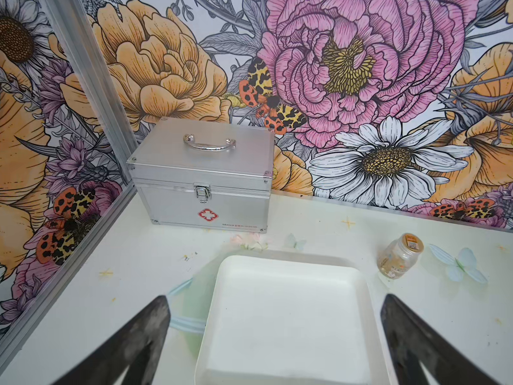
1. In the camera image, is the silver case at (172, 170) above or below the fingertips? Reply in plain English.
In the camera image, the silver case at (172, 170) is above the fingertips.
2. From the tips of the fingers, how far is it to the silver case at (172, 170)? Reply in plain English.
Straight-line range from the fingertips to the silver case at (172, 170): 34.5 cm.
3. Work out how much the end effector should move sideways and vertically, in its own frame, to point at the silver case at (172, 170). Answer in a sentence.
To center the silver case at (172, 170) on the tool axis, the gripper moves 18.5 cm to the left and 5.9 cm down.
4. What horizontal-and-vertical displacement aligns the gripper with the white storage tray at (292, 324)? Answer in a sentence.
Pointing the fingers straight at the white storage tray at (292, 324) calls for a shift of 2.4 cm to the right and 27.7 cm down.
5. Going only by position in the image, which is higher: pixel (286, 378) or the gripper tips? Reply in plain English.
The gripper tips are higher in the image.
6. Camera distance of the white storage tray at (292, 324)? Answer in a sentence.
The depth of the white storage tray at (292, 324) is 37.1 cm.
